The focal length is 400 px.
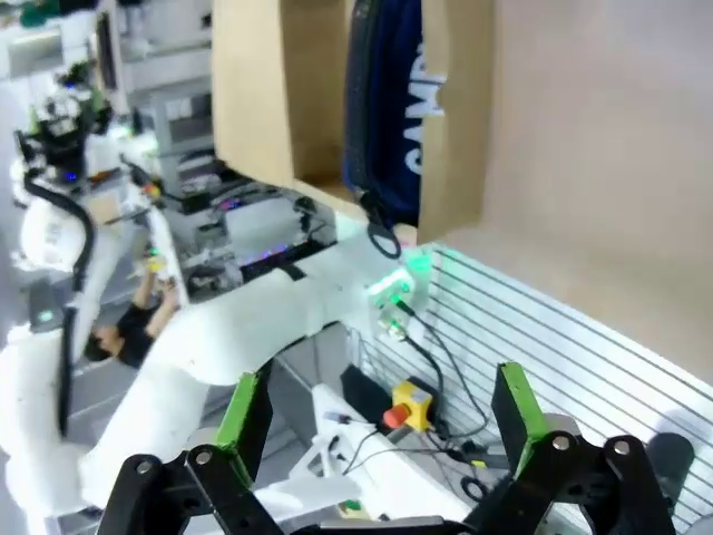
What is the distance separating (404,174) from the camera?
320mm

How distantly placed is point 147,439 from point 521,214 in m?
0.504

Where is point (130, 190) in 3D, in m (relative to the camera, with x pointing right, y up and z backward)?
(-1.558, 0.592, -2.473)

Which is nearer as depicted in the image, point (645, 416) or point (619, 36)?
point (619, 36)

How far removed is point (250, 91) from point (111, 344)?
2584mm

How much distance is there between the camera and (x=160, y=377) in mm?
486

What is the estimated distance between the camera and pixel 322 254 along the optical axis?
0.643 m

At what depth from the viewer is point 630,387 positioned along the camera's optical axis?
426 mm

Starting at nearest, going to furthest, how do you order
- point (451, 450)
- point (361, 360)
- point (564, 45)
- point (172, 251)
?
point (564, 45) < point (451, 450) < point (361, 360) < point (172, 251)

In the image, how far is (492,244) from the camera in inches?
14.36

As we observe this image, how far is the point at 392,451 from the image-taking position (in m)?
0.736

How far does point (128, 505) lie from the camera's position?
0.079 meters

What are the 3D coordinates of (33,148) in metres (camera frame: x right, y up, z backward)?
(-0.477, 0.188, -0.444)

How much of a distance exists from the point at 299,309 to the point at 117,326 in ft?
8.012

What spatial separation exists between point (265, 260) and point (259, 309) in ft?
5.819

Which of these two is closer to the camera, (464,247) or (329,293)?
(464,247)

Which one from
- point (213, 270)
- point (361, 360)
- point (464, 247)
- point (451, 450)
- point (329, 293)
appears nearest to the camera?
point (464, 247)

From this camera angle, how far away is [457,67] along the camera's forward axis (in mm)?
252

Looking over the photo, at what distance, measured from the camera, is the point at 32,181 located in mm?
466

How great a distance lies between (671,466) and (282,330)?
55.1 centimetres

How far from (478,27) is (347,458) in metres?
0.889

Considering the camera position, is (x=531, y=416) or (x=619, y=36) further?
(x=619, y=36)

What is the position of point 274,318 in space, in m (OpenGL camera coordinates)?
(-0.111, -0.058, -0.546)
